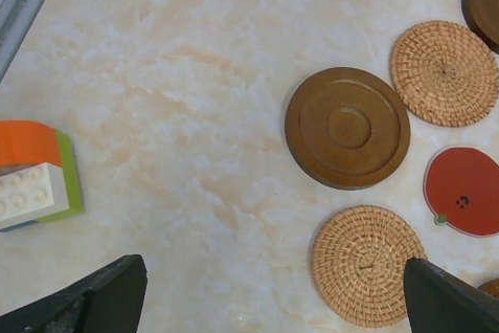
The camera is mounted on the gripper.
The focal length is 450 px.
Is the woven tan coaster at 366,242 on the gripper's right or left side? right
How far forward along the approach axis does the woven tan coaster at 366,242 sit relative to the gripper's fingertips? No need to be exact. 6 in
